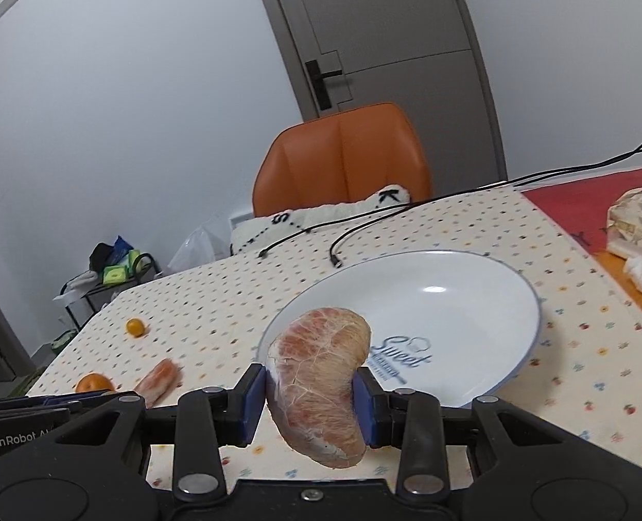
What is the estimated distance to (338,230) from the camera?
59.4cm

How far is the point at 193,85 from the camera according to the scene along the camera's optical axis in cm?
162.7

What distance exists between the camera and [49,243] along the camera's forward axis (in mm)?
1981

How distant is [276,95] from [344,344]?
67.27 inches

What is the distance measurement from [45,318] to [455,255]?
2853mm

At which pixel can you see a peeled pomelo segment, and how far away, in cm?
(319, 379), 12.5 cm

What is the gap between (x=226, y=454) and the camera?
0.779 feet

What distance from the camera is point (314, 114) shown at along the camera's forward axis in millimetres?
1661

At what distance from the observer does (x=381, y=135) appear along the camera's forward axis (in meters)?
0.872

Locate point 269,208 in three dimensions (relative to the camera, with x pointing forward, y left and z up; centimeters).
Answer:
(98.9, 13.3, 13.7)

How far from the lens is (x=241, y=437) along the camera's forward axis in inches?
3.67

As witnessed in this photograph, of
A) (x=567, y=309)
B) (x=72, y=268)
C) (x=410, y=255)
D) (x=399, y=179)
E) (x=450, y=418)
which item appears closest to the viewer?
(x=450, y=418)

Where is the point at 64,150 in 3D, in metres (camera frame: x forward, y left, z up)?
(1.749, 1.433, 0.642)

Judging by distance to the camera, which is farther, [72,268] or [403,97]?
[72,268]

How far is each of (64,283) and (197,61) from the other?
1.616 metres

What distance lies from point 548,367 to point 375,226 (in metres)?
0.369

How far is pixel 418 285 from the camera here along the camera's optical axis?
33.3cm

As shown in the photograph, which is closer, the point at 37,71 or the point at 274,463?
the point at 274,463
